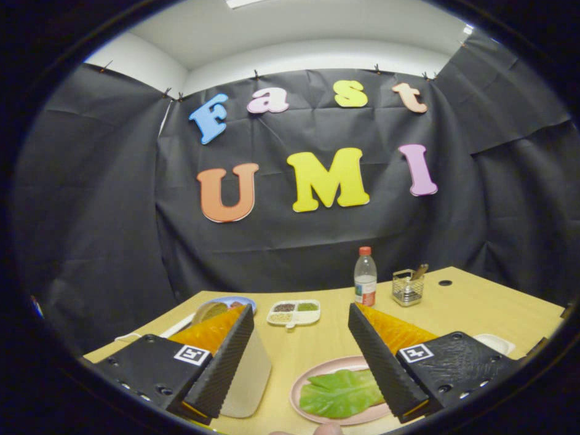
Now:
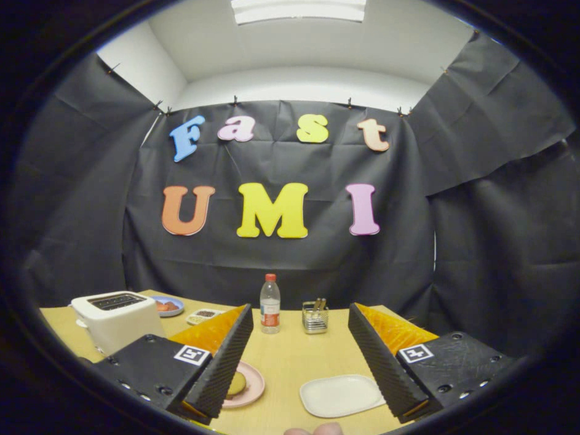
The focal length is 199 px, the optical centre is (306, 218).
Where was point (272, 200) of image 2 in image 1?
[327, 168]
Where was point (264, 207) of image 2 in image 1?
[319, 176]
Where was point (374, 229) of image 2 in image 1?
[433, 188]
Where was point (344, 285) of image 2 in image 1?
[409, 250]
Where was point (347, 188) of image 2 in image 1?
[400, 149]
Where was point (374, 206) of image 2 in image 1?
[428, 165]
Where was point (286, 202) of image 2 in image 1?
[342, 168]
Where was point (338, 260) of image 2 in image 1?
[404, 225]
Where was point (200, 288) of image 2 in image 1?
[262, 276]
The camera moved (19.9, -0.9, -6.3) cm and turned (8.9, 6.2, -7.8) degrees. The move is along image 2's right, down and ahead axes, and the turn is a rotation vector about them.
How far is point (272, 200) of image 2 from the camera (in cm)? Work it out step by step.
In image 1: (327, 168)
Lens distortion: too large to triangulate
Depth by eye ≈ 100.6 cm
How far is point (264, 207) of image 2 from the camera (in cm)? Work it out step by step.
In image 1: (319, 176)
Lens distortion: too large to triangulate
Depth by eye ≈ 99.2 cm
